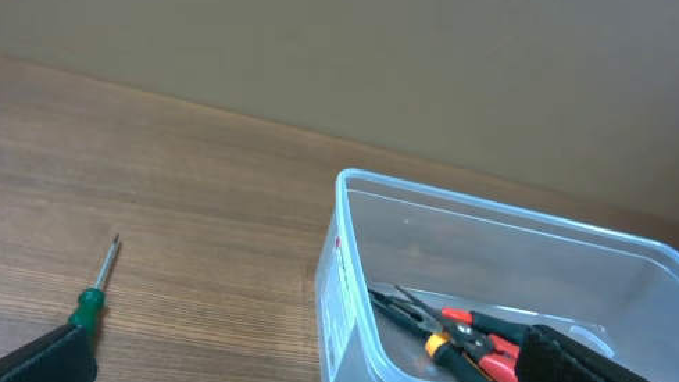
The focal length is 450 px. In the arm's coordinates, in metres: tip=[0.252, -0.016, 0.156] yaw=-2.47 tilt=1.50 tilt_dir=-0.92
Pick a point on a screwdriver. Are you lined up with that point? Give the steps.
Screwdriver: pixel (92, 292)
Going straight down, the gripper lands: below the picture
Gap right in the picture ≈ -0.094 m
Gap up in the picture ≈ 0.144 m
Picture right, in the arm's axes = (cos(yaw), sin(yaw)) = (cos(-2.47), sin(-2.47)) = (-0.783, -0.622)
Picture up, in the arm's axes = (-sin(yaw), cos(yaw)) = (0.622, -0.783)
Move = gap right · picture right + gap up · picture up = -0.094 · (-0.783, -0.622) + 0.144 · (0.622, -0.783) = (0.163, -0.054) m
Goal = tip + move = (0.252, -0.016) + (0.163, -0.054) = (0.415, -0.070) m
Length of the move = √(0.163² + (-0.054)²) = 0.172 m
Lined up (within 0.02 m)? 0.172 ≥ 0.02, so no
